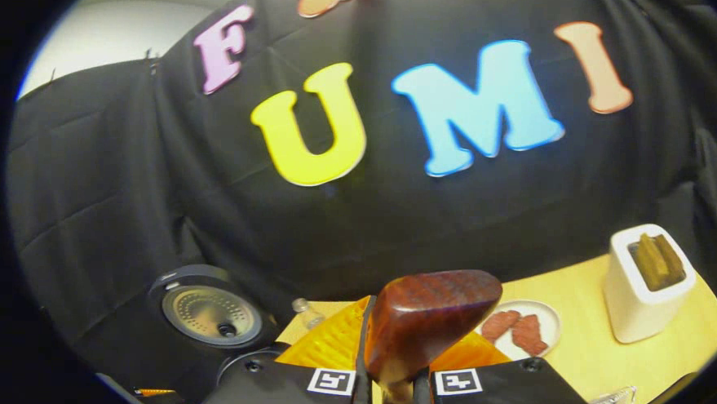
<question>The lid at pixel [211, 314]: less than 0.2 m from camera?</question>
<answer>No</answer>
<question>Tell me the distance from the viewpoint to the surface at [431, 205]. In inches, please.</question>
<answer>~24.1 in</answer>
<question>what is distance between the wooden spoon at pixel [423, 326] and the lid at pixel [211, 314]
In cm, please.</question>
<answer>~52.7 cm</answer>
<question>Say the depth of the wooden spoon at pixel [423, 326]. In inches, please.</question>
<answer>~2.1 in</answer>
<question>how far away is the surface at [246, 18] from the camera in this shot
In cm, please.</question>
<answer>~59.3 cm</answer>
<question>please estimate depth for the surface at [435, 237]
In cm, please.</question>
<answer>~63.3 cm</answer>
